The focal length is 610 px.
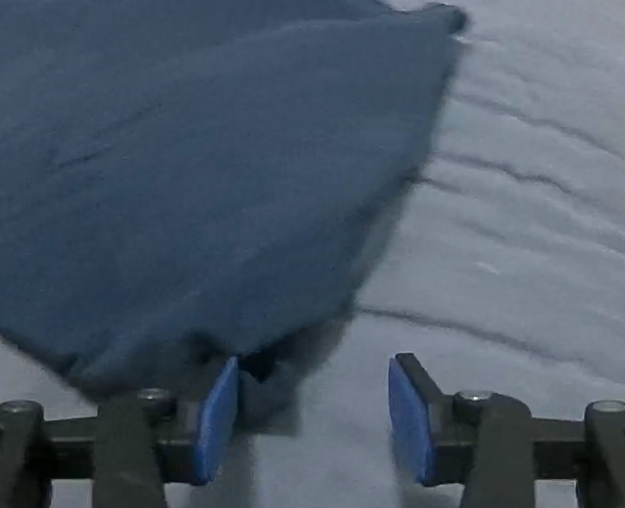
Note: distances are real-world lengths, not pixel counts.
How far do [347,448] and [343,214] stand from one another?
88 mm

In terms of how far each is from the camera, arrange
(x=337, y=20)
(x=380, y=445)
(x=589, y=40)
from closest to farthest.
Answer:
1. (x=380, y=445)
2. (x=337, y=20)
3. (x=589, y=40)

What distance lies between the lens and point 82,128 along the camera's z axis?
0.231 meters

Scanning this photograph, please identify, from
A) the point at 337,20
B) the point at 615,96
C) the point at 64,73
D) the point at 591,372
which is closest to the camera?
the point at 591,372

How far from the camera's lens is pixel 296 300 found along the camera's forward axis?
0.641 feet

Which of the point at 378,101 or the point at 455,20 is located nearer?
the point at 378,101

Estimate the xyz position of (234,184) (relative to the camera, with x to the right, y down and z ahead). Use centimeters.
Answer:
(-2.9, -2.5, 22.3)

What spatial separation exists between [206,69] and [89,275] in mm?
132

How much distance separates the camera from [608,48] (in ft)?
1.395

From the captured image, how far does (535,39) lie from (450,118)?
16.4 cm

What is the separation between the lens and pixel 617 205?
273 millimetres

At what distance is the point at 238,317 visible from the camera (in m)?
0.183

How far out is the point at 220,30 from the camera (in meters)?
0.306

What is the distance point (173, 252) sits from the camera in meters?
0.196

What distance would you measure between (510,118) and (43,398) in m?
0.269

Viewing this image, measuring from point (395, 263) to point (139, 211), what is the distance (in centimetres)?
9.5

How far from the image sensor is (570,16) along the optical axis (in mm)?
468

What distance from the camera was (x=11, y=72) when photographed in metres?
0.257

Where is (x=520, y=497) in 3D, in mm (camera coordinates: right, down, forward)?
(25, 30, 67)

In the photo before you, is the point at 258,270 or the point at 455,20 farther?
the point at 455,20

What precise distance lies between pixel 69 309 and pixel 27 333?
0.049 feet

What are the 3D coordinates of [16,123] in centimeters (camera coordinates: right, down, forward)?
(-12.3, -5.3, 22.9)

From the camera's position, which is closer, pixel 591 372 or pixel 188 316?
pixel 188 316
